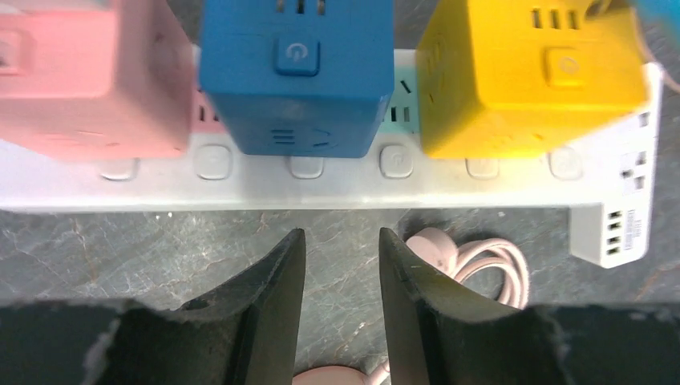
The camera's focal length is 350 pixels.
> Given the yellow plug at (x=530, y=67), is the blue plug at (x=296, y=72) left or right of it in the image?
left
> If we drive the gripper forward 3 centimeters, do the fingertips go past the point where they'd be even with the blue plug at (x=296, y=72)? Yes or no?
yes
